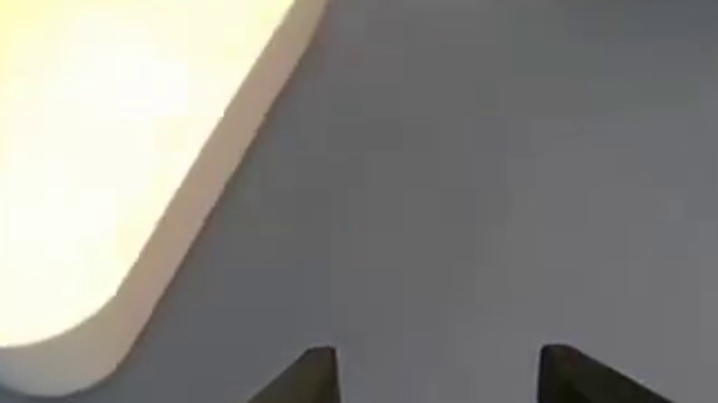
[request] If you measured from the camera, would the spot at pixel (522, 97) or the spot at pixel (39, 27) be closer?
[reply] the spot at pixel (39, 27)
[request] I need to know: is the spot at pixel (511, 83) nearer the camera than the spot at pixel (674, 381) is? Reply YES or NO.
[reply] NO
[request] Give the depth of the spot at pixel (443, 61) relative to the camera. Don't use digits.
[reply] thirty centimetres
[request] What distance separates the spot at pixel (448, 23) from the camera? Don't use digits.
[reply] thirty-one centimetres
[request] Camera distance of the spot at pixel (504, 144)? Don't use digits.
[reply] twenty-nine centimetres
